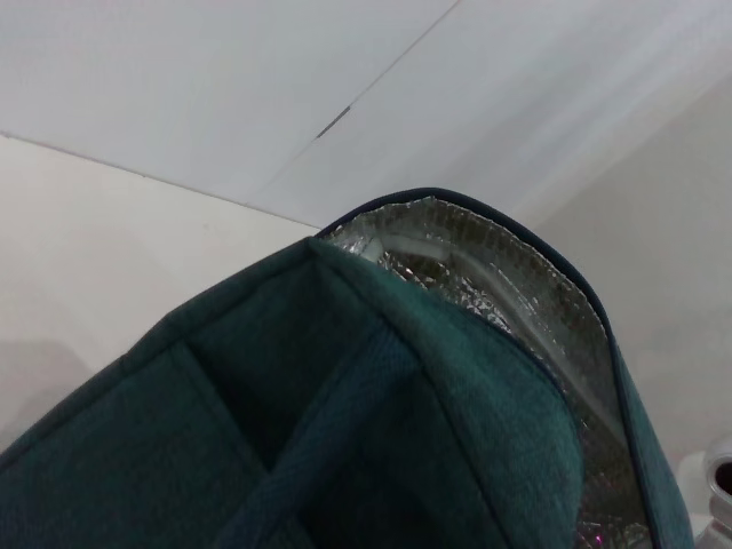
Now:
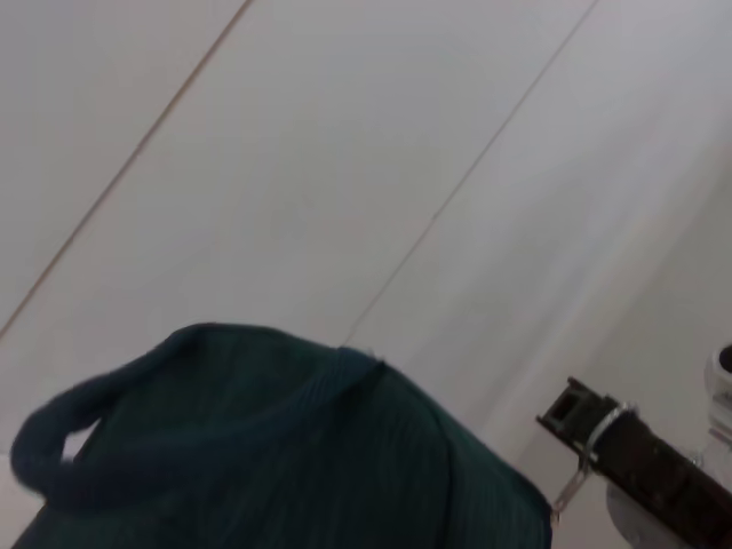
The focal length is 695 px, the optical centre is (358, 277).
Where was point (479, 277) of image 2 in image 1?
[550, 34]
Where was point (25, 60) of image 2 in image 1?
out of view
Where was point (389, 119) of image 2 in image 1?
out of view
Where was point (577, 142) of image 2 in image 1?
out of view
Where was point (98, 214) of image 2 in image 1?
out of view
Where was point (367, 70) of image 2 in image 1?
out of view
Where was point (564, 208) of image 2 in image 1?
out of view
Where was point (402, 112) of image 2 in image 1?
out of view
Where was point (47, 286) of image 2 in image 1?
out of view
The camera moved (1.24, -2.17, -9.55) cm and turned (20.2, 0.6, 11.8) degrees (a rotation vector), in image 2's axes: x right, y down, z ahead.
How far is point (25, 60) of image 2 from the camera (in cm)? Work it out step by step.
Match in image 1: out of view, so can't triangulate
Depth ≈ 36.2 cm
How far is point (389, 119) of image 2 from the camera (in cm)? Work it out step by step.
Match in image 1: out of view, so can't triangulate
Depth ≈ 61.1 cm
